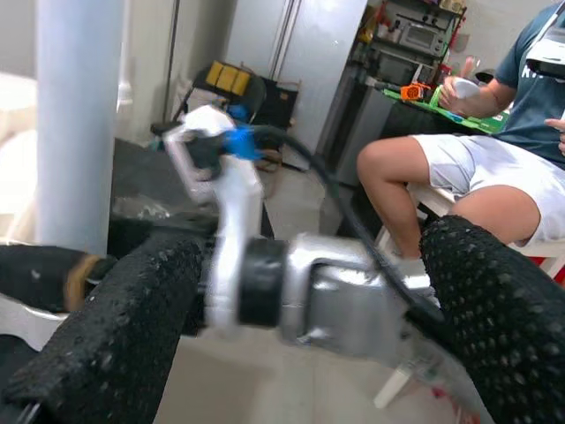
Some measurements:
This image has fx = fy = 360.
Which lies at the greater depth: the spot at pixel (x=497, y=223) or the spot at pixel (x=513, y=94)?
The spot at pixel (x=513, y=94).
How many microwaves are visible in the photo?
One microwave is visible.
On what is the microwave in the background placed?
The microwave is placed on a dark shelving rack.
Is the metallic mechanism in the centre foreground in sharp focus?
No, the metallic mechanism in the centre foreground appears blurred.
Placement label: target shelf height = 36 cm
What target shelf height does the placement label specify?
36 cm
